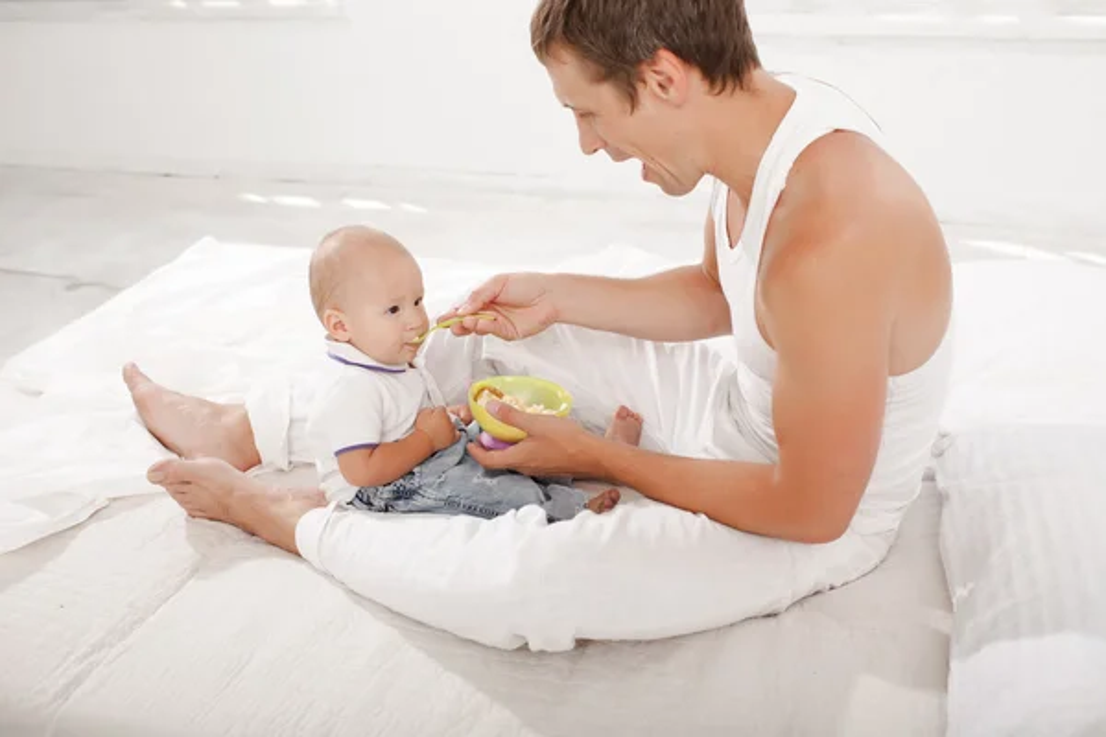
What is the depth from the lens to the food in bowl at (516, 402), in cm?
177.9
